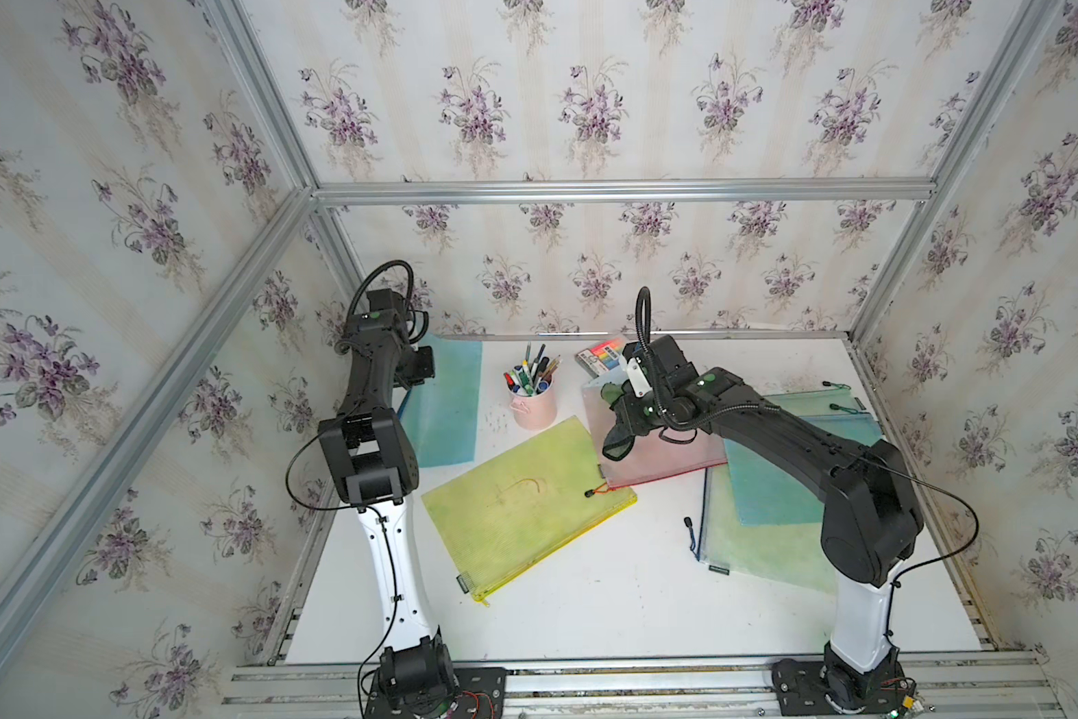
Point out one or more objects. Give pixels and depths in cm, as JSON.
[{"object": "aluminium mounting rail", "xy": [300, 698], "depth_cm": 75.8}]
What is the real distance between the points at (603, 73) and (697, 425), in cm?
62.0
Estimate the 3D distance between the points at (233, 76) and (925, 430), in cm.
140.6
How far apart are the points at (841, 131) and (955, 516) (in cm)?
75.9
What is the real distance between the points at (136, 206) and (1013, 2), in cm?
127.5
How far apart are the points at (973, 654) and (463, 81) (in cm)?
125.4
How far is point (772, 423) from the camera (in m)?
0.58
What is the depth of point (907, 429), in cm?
111.6
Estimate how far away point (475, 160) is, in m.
0.95
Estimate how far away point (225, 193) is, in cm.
76.7
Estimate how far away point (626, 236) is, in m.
1.09
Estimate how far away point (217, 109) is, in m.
0.75
